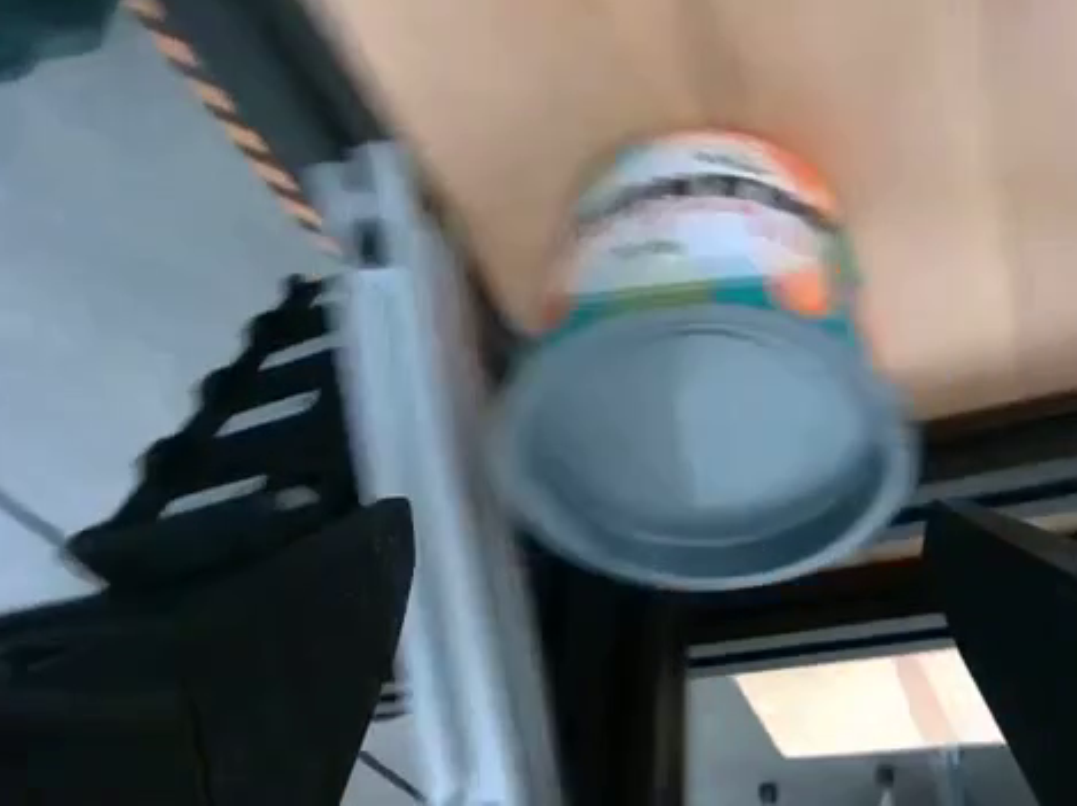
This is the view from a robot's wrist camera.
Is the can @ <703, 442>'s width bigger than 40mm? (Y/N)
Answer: Y
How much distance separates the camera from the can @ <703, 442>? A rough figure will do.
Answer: about 125mm
